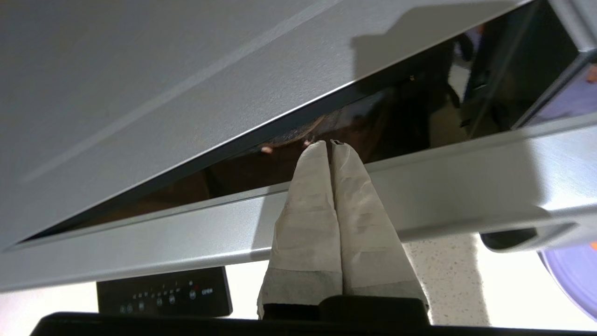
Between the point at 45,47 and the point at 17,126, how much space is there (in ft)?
0.204

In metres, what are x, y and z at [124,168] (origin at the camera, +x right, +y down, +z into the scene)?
(-0.095, -0.001, 0.163)

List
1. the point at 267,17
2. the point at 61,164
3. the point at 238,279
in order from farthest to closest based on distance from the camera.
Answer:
1. the point at 238,279
2. the point at 61,164
3. the point at 267,17

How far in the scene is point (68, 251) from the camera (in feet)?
0.571

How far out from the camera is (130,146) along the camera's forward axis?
163 mm

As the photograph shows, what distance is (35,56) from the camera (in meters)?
0.223

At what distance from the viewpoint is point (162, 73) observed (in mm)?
162

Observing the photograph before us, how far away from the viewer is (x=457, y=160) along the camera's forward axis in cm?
10.1

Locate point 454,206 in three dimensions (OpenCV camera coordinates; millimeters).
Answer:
(51, 12, 99)

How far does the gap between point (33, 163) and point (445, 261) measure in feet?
1.297

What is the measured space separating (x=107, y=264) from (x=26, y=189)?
10.3 centimetres

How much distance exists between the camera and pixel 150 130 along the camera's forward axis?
0.528ft

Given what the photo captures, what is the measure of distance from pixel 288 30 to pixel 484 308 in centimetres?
35.7

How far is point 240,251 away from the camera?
13.0cm

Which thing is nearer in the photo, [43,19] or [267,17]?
[267,17]

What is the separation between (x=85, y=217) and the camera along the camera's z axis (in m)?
0.181

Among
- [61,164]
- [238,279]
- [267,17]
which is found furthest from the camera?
[238,279]

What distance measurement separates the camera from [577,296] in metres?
0.290

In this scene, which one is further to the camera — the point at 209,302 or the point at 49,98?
the point at 209,302

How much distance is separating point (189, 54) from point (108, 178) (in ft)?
0.272

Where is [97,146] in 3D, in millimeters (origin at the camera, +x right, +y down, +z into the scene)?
(-118, -14, 175)

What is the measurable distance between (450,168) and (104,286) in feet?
2.222
